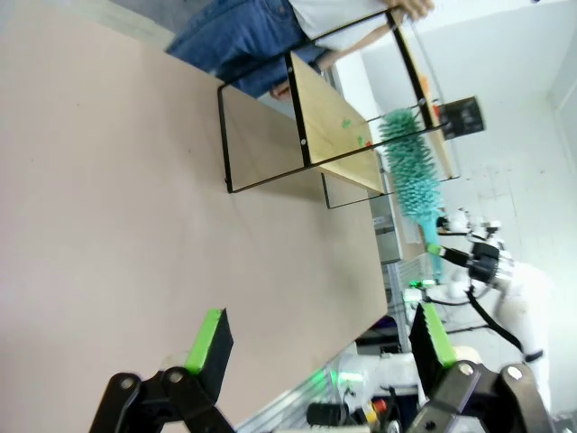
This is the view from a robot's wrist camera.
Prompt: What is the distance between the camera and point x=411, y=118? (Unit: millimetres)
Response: 713 millimetres.

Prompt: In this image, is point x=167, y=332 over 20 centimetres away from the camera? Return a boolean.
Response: True

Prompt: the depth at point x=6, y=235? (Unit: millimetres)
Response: 229 millimetres.

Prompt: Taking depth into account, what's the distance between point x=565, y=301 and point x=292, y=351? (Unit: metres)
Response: 3.476 metres.

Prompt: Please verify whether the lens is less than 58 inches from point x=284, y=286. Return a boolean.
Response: True

